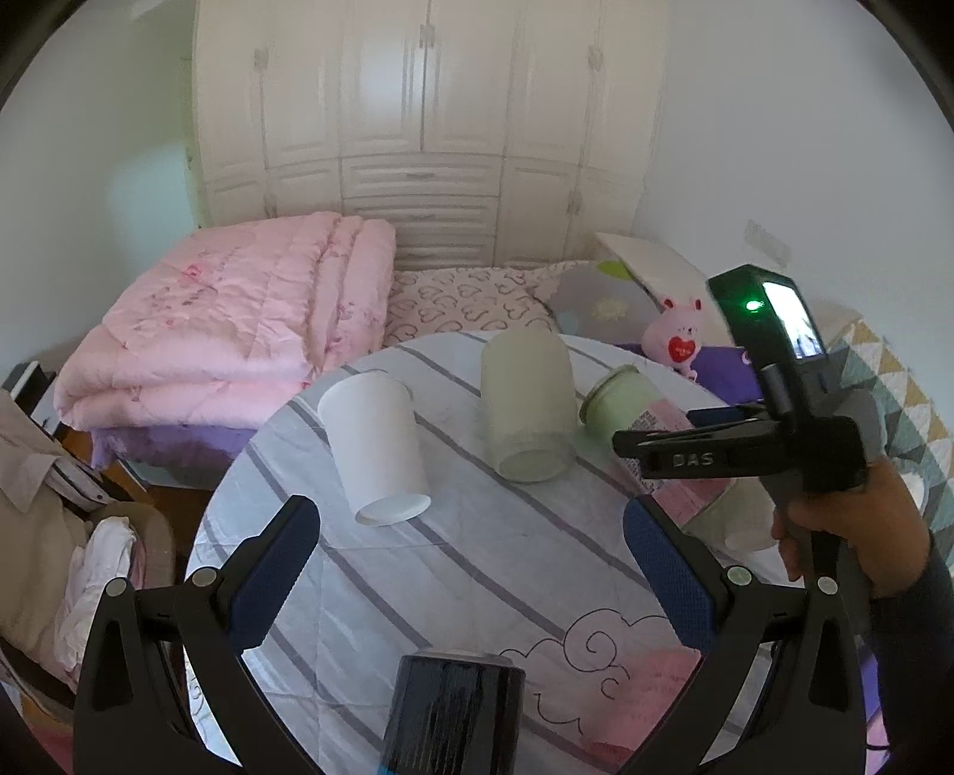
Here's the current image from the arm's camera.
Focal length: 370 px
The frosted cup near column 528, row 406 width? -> 7.0 cm wide.
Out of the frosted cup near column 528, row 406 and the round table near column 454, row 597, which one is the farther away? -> Looks like the frosted cup.
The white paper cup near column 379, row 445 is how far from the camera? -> Approximately 21.9 cm.
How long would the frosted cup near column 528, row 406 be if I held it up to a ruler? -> Somewhere around 12.0 cm.
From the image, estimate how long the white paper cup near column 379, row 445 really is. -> Around 10.4 cm, longest side.
